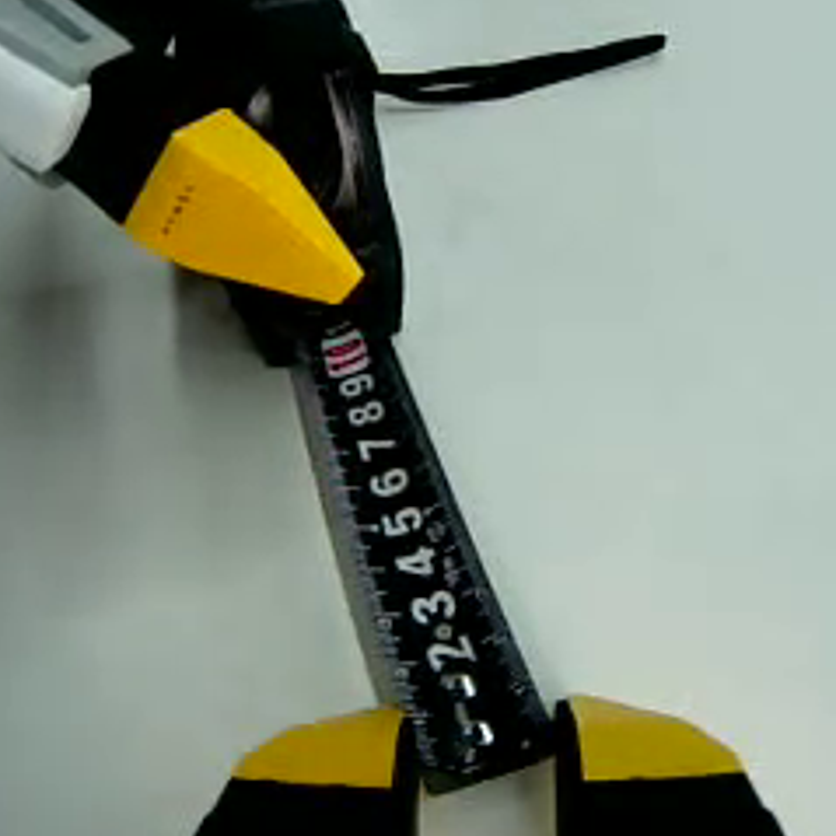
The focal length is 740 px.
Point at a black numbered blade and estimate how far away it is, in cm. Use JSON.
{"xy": [449, 666], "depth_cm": 11.8}
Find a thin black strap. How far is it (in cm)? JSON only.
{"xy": [463, 85], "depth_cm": 27.6}
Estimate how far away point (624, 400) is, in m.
0.171
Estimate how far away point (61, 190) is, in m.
0.260
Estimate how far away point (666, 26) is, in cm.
31.3
